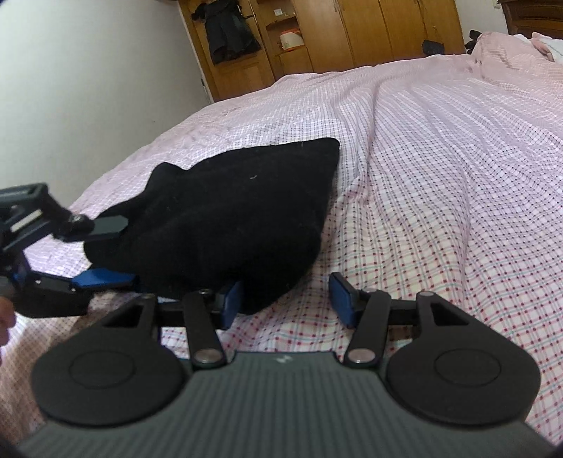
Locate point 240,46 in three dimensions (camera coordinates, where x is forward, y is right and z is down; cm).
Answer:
(282.9, -63.4, -240.5)

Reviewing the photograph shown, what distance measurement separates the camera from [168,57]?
2.716m

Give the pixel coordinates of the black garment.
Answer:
(225, 218)

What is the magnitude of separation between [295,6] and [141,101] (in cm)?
196.7

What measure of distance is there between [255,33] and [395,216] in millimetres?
3778

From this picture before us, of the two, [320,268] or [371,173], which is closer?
[320,268]

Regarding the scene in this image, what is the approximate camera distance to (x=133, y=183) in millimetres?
555

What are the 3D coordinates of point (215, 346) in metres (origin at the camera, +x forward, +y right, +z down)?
(0.066, -0.020, 0.032)

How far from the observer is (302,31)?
2169mm

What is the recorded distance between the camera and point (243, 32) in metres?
2.759

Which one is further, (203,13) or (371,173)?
(203,13)

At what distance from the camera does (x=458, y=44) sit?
1872 mm

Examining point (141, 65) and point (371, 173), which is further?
point (141, 65)

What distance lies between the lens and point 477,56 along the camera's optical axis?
2.884ft

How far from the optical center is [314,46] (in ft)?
7.336

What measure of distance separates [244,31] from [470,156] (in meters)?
3.677

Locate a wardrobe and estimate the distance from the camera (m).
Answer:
(317, 39), 2.183 m

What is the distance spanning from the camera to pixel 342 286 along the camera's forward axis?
11.7 cm

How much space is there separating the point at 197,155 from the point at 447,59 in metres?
1.267
